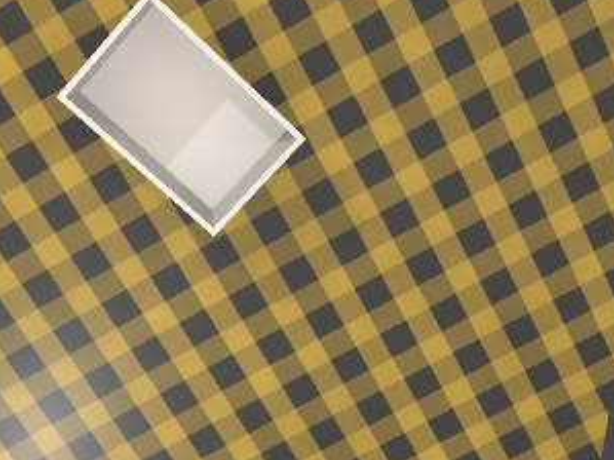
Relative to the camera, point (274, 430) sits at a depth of 42.1 centimeters.
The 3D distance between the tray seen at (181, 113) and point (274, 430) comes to 18.2 centimeters.
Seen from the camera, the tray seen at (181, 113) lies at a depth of 37.1 centimeters.
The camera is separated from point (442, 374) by 42.7 centimeters.
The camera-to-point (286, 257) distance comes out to 39.9 centimeters.
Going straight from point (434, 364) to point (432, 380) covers 1.0 centimeters.
